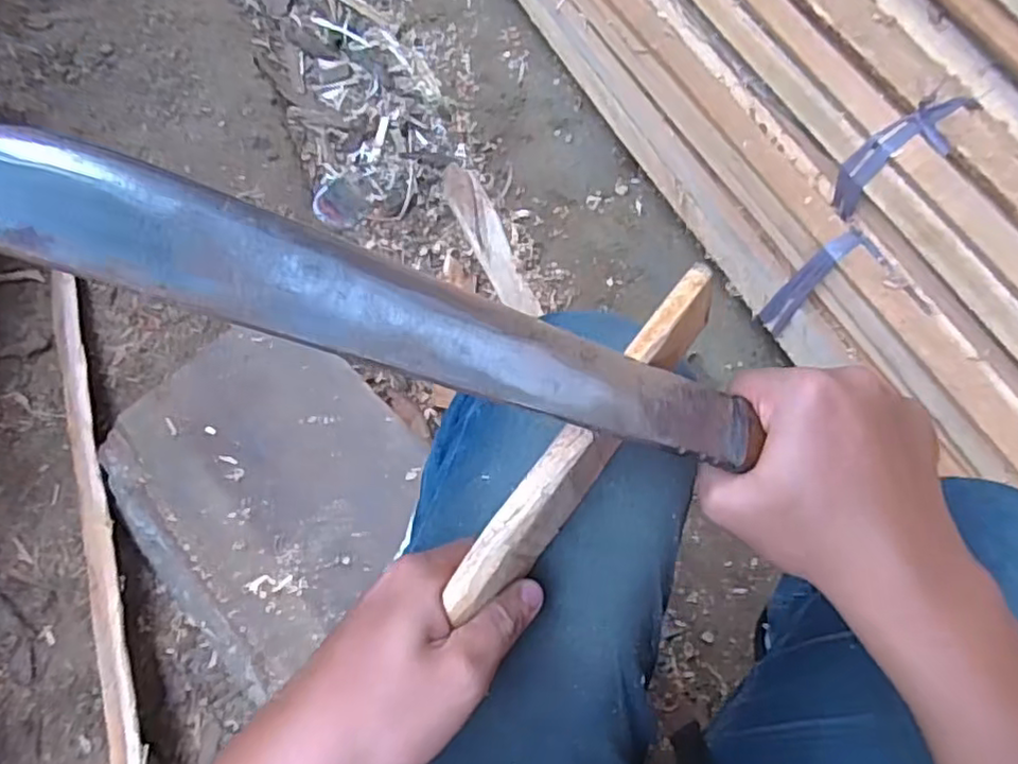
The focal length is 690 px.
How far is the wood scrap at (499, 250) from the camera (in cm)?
109.4
